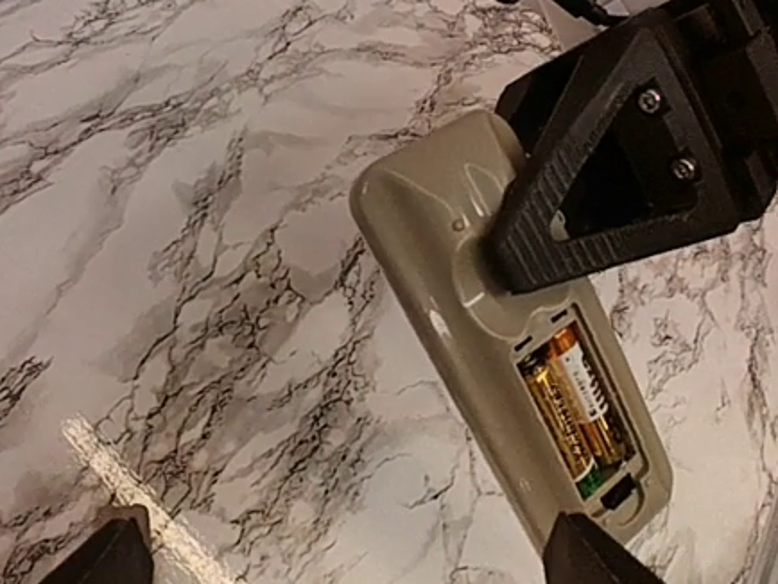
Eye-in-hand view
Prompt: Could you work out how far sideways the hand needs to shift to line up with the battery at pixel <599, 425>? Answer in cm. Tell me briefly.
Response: Estimate: 6.7 centimetres to the right.

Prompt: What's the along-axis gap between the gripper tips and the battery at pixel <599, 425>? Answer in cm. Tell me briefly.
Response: Something like 5.0 centimetres.

